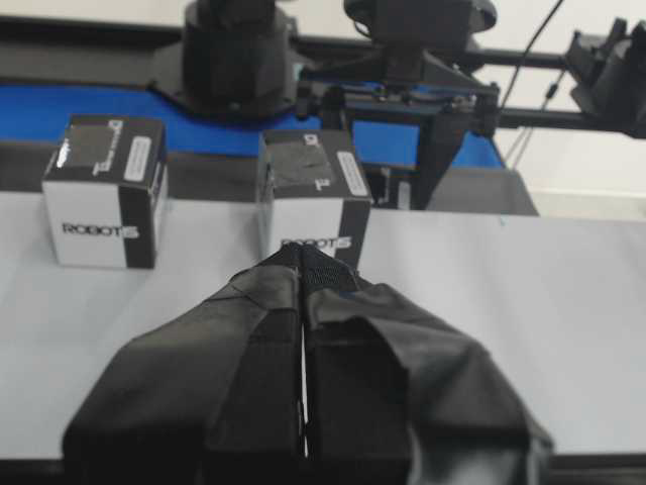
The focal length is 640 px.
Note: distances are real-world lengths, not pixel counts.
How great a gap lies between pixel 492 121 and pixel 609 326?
0.493 ft

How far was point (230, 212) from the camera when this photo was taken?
0.369 meters

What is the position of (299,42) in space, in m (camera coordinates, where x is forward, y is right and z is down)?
(0.865, -0.016, -0.263)

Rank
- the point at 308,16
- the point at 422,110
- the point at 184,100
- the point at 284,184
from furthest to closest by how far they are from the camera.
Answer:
the point at 308,16 > the point at 184,100 > the point at 422,110 > the point at 284,184

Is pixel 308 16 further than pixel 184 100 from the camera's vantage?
Yes

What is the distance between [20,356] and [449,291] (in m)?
0.210

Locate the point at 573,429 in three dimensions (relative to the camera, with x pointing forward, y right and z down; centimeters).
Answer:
(28.1, 11.6, 8.4)

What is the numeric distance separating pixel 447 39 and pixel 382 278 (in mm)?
142

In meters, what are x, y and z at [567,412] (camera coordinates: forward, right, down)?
(0.288, 0.116, 0.079)

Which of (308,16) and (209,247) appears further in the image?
(308,16)

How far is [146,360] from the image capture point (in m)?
0.079

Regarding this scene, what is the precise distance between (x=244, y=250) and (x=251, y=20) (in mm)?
440

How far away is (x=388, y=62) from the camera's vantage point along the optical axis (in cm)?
39.7

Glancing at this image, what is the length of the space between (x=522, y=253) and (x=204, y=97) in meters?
0.457

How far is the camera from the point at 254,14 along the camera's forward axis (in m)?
0.708

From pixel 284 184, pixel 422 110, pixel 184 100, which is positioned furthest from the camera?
pixel 184 100

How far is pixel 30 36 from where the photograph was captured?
32.24 inches

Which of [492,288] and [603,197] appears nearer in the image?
[492,288]

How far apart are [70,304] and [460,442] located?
0.273 m

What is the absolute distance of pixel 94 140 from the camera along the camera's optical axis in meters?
0.311

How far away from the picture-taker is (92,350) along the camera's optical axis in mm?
285

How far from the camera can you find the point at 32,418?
25.6cm

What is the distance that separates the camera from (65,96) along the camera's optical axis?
711 millimetres
